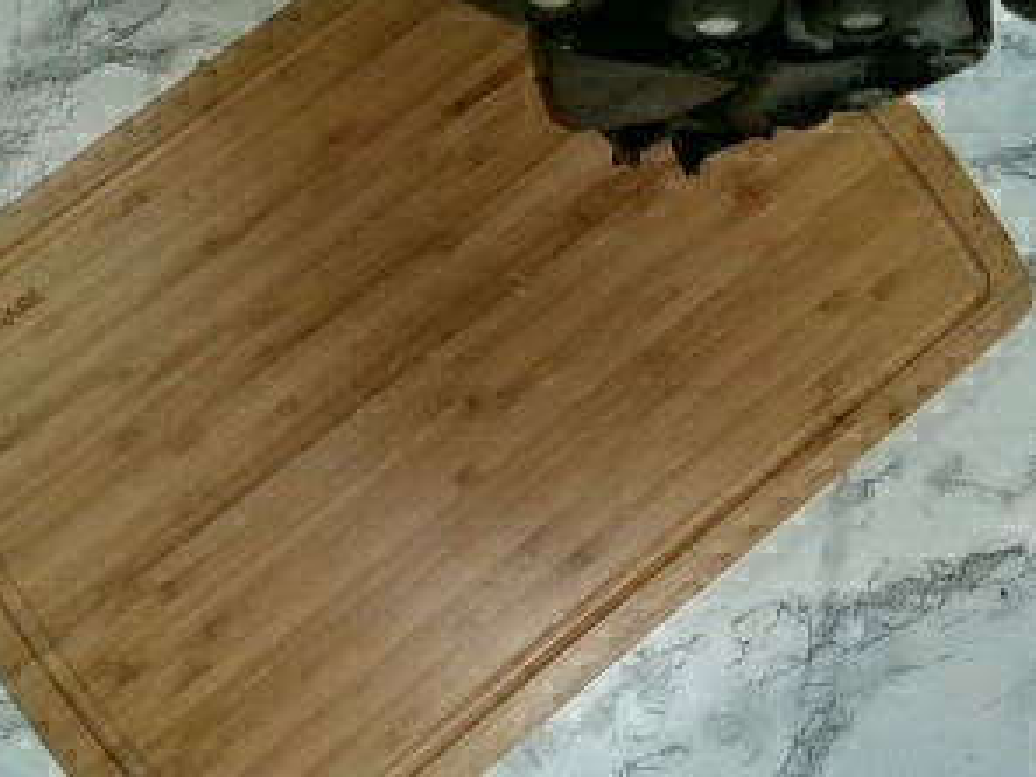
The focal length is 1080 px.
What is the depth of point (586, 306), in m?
0.429
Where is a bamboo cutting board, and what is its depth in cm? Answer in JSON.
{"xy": [414, 393], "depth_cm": 42.4}
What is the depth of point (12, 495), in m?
0.423
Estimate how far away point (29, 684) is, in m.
0.407
